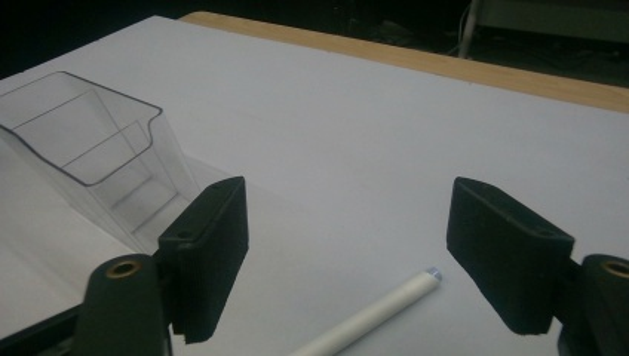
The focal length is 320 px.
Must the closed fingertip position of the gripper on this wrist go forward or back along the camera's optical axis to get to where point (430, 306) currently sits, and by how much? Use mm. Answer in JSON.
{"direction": "forward", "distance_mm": 92}

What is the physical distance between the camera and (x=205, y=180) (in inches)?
11.79

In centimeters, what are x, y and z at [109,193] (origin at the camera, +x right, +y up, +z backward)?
(-12.0, -0.9, -18.8)

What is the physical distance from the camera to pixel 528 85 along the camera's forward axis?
40.3 centimetres

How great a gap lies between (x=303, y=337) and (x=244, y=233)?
13.1 cm

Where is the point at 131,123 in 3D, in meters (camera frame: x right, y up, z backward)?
(-0.132, 0.039, -0.231)

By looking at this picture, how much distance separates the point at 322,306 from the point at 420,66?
1.224 ft

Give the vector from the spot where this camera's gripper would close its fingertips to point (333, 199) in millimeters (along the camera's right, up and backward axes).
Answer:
(7, -12, -161)

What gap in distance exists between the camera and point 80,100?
0.25 metres

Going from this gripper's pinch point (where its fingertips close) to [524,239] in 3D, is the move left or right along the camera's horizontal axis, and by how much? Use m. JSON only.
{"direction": "right", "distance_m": 0.034}

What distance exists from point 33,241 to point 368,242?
272mm

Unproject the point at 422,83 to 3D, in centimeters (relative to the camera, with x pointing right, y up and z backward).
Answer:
(13.2, 11.5, -39.4)

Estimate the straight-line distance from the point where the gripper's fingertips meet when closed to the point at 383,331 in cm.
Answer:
12.5

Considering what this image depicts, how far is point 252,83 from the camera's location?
424mm

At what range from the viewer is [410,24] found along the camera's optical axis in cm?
195.4

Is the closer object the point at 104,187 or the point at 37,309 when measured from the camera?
the point at 104,187

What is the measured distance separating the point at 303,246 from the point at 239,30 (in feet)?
1.66

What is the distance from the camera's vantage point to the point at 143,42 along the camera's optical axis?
555 millimetres

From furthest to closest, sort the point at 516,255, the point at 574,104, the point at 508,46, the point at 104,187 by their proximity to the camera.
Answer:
1. the point at 508,46
2. the point at 574,104
3. the point at 104,187
4. the point at 516,255

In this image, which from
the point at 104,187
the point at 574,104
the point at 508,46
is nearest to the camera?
the point at 104,187

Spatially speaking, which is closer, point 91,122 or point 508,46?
point 91,122

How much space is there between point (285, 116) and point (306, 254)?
182 mm

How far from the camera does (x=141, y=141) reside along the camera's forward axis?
24.0 centimetres

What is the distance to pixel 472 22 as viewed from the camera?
1519mm

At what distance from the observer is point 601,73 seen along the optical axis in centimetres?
163.0

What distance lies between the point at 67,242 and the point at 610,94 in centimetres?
58.1

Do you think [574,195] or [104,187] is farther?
[574,195]
